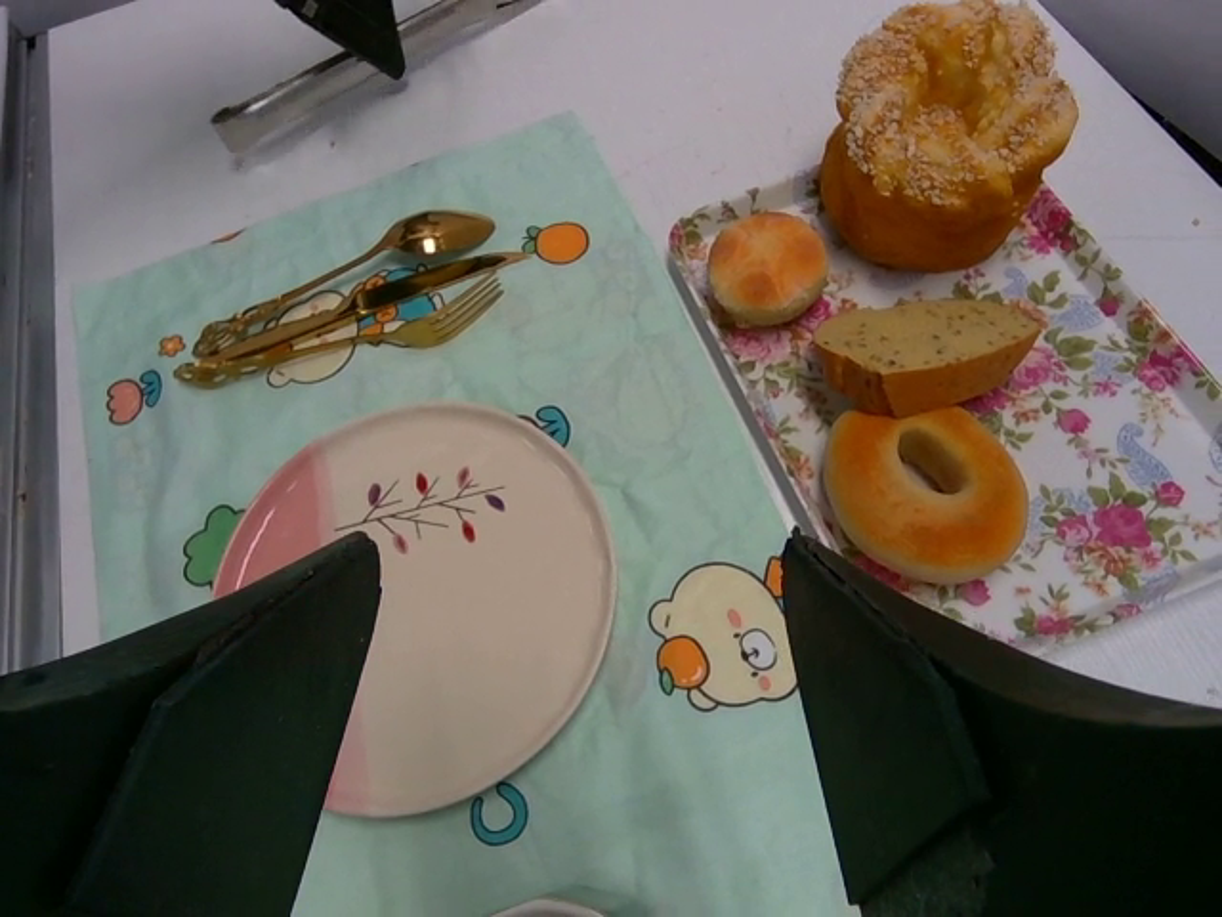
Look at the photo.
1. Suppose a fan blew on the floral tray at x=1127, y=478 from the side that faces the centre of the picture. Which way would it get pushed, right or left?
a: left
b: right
b
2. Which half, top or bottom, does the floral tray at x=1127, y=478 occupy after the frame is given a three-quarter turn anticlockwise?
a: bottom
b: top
a
